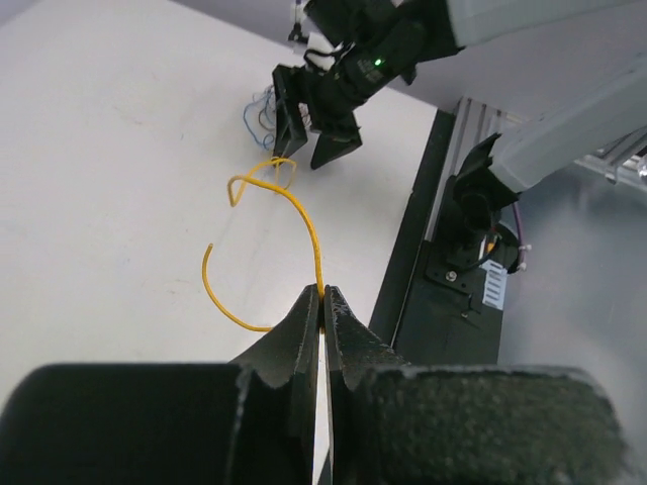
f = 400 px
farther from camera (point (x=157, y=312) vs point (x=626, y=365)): Point (x=626, y=365)
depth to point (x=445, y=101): 764 mm
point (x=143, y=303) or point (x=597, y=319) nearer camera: Point (x=143, y=303)
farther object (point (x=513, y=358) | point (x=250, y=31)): Point (x=250, y=31)
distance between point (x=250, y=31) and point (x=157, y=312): 589 mm
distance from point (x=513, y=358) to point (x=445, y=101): 498 mm
